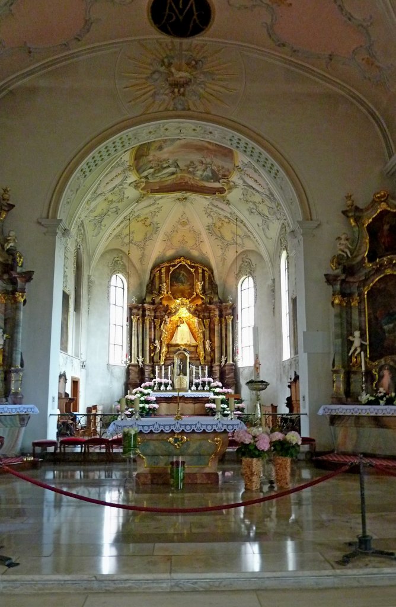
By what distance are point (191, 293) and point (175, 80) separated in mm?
11804

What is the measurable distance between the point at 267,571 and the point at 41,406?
9411mm

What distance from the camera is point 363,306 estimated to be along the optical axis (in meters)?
12.8

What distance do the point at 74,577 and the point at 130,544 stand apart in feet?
3.34

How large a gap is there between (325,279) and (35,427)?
7.91m

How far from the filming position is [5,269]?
12.7 metres

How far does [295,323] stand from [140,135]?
25.2 ft

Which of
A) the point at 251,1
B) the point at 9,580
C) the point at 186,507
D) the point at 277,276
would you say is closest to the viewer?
the point at 9,580

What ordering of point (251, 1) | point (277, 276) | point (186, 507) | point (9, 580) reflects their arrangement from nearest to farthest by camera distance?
point (9, 580)
point (186, 507)
point (251, 1)
point (277, 276)

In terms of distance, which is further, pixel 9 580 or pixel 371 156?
pixel 371 156

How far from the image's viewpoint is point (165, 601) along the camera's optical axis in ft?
12.9

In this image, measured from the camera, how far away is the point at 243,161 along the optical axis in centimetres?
1750

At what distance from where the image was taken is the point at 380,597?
13.1 feet

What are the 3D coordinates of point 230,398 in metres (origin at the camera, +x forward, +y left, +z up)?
(10.05, -0.62, -1.79)

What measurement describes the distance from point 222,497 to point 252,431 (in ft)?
4.36

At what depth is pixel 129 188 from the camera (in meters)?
19.8

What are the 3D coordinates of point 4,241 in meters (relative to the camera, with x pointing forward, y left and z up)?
(12.90, 4.70, 1.50)

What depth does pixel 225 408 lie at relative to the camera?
1714cm

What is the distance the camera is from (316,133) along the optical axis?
14109 millimetres

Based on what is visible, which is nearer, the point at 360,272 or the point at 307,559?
the point at 307,559

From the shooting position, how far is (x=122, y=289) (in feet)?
78.9

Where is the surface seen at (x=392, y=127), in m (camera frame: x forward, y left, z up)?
(13.55, -4.95, 4.49)
